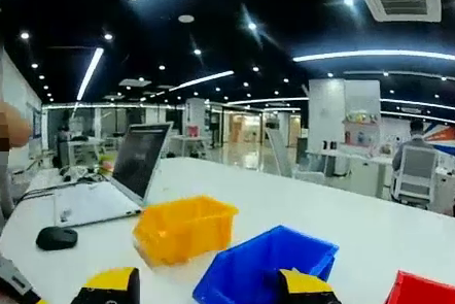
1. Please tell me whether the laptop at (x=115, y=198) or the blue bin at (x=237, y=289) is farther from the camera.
laptop
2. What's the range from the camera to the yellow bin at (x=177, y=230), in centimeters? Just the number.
33.9
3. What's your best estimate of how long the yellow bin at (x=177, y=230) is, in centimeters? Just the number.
18.3
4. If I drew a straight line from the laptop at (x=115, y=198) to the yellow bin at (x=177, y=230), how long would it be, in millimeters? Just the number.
379
